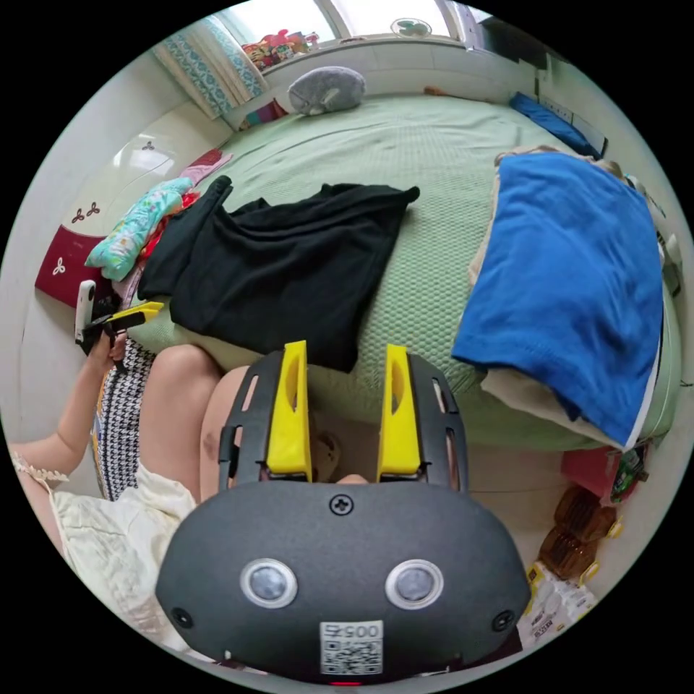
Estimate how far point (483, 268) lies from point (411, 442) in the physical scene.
13.5 centimeters.
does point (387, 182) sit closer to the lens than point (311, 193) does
Yes.
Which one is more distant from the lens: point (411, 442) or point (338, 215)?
Point (338, 215).
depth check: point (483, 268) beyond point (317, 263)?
No.
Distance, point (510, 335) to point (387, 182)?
31.6 centimeters.
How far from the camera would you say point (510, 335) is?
8.8 centimeters.
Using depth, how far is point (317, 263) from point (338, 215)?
8.4 centimeters.
